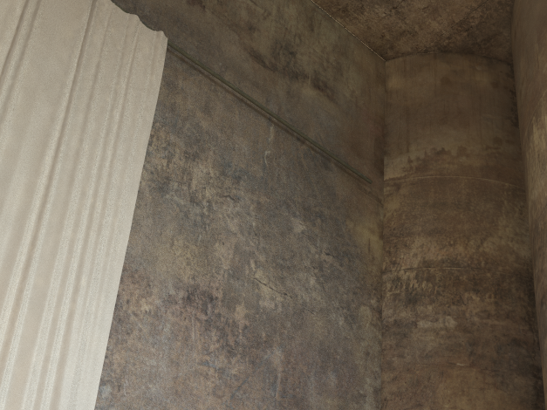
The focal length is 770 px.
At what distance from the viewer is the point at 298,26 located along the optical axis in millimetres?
12068

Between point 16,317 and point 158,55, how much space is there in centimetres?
397

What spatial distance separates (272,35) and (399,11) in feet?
7.72

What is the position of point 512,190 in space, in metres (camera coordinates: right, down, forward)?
(3.50, -0.19, 11.57)

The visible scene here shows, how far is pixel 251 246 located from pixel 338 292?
1.47 meters

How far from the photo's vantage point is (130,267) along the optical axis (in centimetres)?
789

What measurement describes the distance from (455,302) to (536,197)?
1645mm

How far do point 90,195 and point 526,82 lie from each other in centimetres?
638

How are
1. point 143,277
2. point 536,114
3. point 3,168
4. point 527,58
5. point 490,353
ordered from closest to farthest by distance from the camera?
point 3,168 < point 143,277 < point 490,353 < point 536,114 < point 527,58

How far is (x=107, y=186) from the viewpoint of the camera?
7.96 meters

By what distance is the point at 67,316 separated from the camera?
6.97 meters

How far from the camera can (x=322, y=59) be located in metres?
12.1

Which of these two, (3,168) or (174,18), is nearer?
(3,168)

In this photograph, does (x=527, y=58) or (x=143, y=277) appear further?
(x=527, y=58)

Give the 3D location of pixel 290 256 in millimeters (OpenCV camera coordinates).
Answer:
(219, 636, 9665)

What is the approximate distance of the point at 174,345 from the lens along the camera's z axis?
7.80 m

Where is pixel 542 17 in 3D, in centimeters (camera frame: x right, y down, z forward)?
(355, -241, 1092)

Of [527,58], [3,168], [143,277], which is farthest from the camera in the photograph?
[527,58]

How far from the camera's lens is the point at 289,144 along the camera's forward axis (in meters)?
10.6

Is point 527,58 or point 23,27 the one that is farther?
point 527,58

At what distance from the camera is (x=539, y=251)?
9492mm

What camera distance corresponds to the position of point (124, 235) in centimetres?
785

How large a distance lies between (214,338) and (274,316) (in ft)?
3.38
